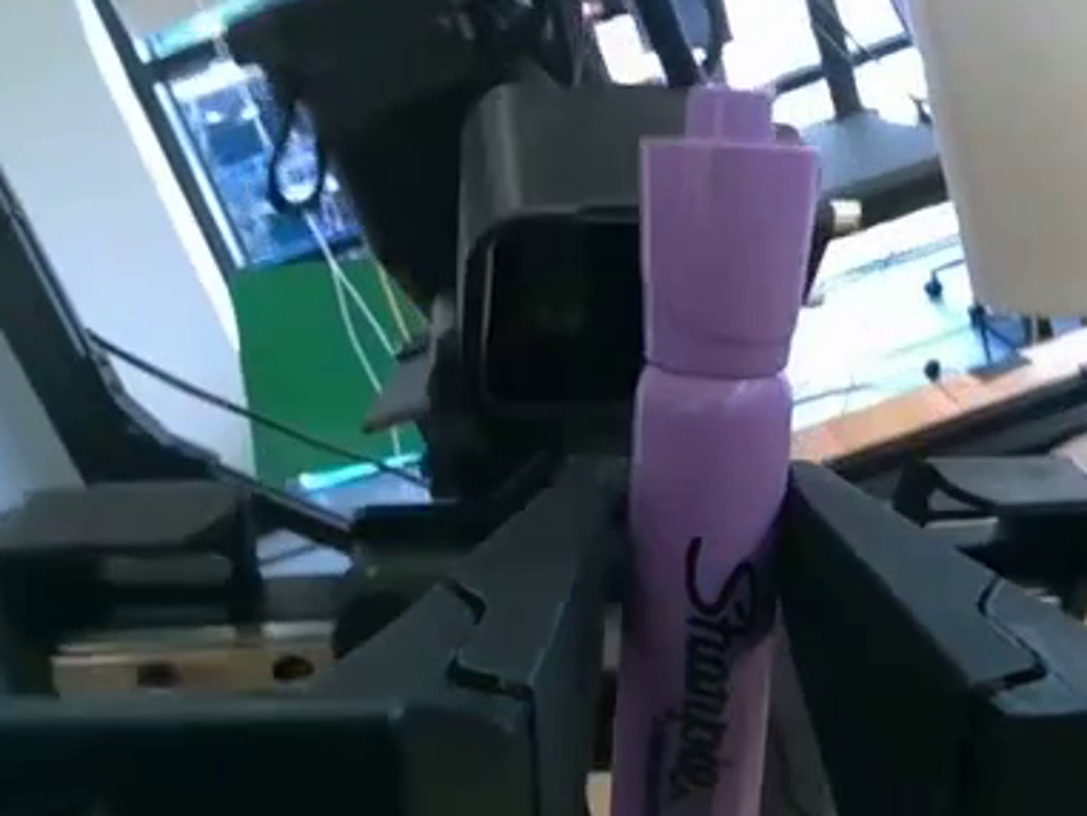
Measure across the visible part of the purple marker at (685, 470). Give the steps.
Physical size ≈ 1.6 cm
Edge pixels: (630, 468), (784, 476)
Size in pixels = sqrt((784 - 630)^2 + (476 - 468)^2) = 154 px
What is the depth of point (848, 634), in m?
0.080
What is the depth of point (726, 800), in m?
0.100
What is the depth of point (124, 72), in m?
3.385
